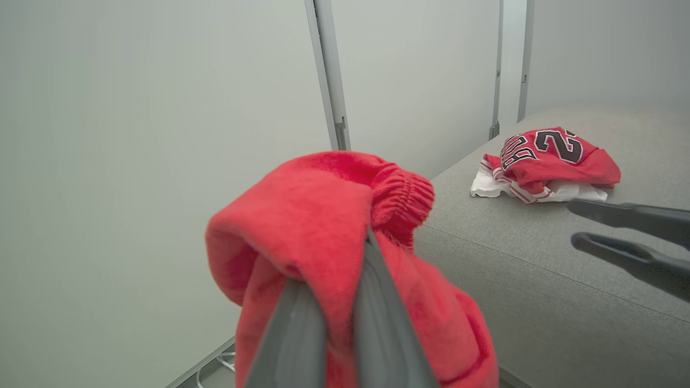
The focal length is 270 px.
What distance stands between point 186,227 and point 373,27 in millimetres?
701

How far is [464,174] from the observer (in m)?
0.618

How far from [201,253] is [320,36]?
1.896 feet

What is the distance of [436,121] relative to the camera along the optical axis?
1.057 meters

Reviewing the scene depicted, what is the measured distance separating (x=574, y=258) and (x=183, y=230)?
2.168 feet

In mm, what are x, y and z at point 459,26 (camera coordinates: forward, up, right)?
(1004, 618, 443)

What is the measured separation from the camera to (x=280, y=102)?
0.608m

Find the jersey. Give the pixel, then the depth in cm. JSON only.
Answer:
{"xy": [550, 156], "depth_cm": 41.9}

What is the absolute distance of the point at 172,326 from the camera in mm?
542

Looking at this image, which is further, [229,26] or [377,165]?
[229,26]

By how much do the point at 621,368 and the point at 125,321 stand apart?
777 millimetres

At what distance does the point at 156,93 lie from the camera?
0.447 metres

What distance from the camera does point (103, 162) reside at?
0.416 metres

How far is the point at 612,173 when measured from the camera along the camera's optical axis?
0.403m

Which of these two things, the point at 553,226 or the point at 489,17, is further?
the point at 489,17

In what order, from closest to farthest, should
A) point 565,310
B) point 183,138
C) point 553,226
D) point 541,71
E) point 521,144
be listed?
point 565,310 → point 553,226 → point 521,144 → point 183,138 → point 541,71

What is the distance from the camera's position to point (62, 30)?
35.1 centimetres

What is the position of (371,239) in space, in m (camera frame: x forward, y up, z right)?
(0.080, -0.016, 0.008)
